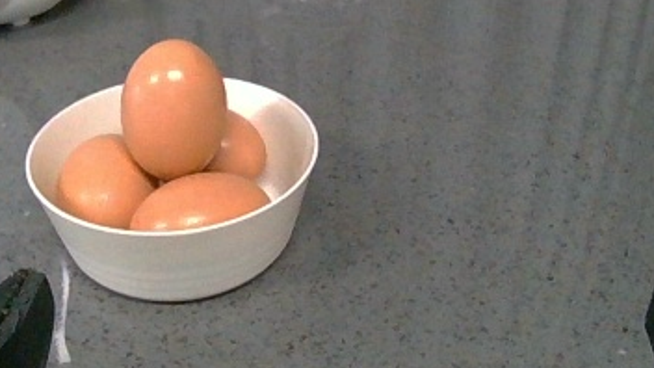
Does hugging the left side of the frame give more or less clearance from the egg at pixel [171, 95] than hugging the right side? less
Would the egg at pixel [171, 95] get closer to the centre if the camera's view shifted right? no
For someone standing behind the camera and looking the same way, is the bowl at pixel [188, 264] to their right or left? left
